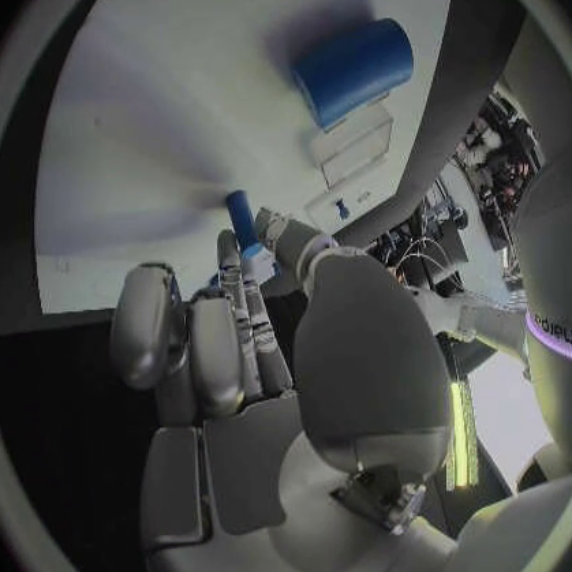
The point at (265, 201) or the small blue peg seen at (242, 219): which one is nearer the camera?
the small blue peg seen at (242, 219)
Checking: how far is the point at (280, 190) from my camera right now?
roughly 0.164m
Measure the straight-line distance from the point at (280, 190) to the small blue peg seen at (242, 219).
roughly 0.059m
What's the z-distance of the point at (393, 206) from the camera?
roughly 0.389m
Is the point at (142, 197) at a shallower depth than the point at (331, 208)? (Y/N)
Y
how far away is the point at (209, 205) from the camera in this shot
roughly 0.135m
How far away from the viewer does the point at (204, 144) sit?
roughly 0.089m
